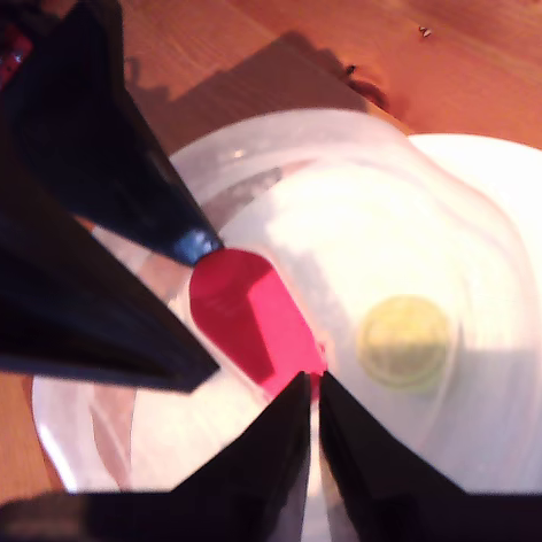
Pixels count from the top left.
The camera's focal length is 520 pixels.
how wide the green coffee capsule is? 0.032 m.
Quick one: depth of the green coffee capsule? 0.188 m.
